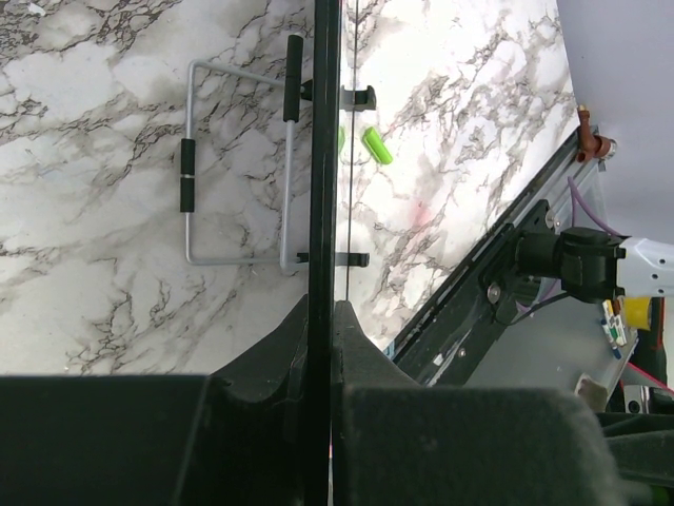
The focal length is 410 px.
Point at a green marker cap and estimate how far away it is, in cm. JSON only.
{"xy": [376, 143], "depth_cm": 41.3}
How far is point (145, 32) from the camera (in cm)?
28.5
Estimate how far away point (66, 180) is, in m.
0.27
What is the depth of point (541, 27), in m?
0.60
